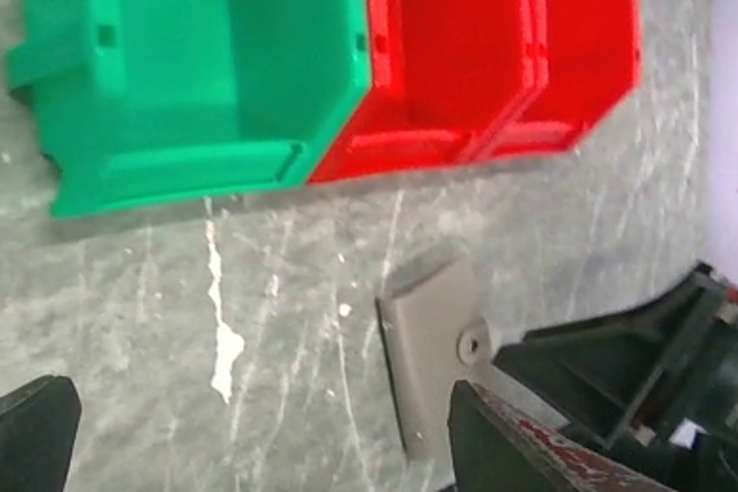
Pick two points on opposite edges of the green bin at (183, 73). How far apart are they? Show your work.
Physical span ≈ 13.0 cm
Opposite edges: (25, 29), (364, 14)
Span in pixels = √((364 - 25)² + (29 - 14)²) = 339 px
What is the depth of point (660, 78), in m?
0.646
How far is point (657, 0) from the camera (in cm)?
63.1
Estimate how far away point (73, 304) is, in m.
0.312
